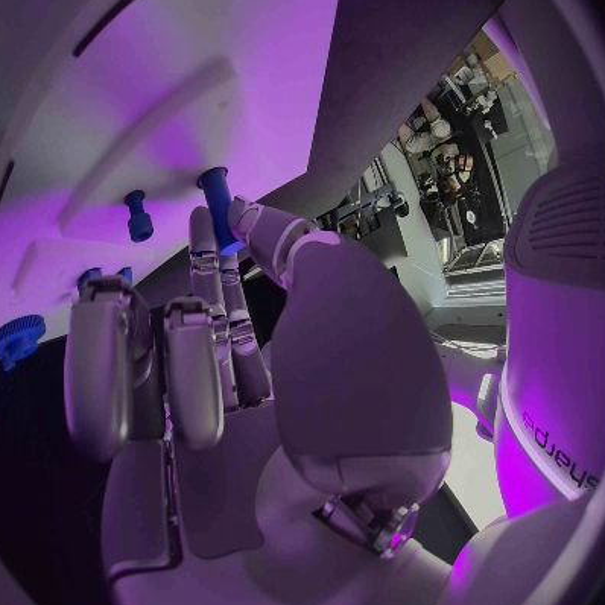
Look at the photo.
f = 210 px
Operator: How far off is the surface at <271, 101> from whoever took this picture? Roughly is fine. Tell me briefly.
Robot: The camera is 88 mm from the surface at <271, 101>.
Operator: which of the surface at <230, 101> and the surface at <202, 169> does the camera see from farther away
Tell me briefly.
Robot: The surface at <202, 169>, it's more distant.
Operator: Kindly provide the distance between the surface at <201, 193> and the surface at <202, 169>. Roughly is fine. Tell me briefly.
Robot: roughly 27 mm
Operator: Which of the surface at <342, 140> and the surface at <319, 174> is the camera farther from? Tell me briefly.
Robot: The surface at <319, 174> is further.
